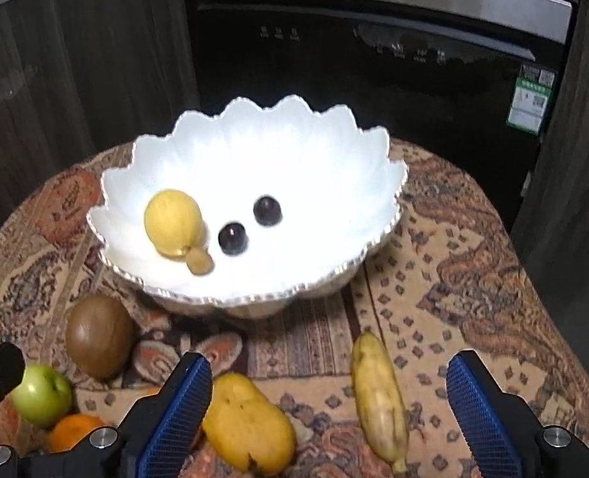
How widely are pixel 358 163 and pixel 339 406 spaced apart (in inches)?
9.30

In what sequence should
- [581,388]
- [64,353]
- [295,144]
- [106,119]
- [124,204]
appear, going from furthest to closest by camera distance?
1. [106,119]
2. [295,144]
3. [124,204]
4. [64,353]
5. [581,388]

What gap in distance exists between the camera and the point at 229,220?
0.389 metres

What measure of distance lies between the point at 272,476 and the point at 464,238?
0.896ft

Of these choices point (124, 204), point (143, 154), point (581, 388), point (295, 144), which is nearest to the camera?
point (581, 388)

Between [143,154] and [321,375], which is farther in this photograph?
[143,154]

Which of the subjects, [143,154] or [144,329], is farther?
[143,154]

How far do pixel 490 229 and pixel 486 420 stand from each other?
0.326 metres

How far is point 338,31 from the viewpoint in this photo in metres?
0.489

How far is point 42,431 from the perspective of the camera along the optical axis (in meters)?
0.239

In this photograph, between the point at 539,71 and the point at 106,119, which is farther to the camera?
the point at 106,119

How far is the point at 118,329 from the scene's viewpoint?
269 mm

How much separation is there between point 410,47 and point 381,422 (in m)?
0.432

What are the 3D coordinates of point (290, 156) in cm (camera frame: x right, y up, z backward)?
(-0.5, 9.0, -43.2)

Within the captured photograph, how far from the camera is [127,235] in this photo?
0.343 meters

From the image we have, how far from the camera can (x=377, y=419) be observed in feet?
0.733

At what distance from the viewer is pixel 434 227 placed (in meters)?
0.372

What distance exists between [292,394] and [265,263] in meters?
0.123

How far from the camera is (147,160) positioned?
0.401 metres

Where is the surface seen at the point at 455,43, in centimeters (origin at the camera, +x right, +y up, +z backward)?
(18.9, 23.8, -41.0)

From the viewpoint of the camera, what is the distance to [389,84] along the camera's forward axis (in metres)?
0.502

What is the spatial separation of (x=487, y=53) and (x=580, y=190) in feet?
0.715

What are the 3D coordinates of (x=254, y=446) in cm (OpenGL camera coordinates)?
(-2.5, -11.8, -20.6)
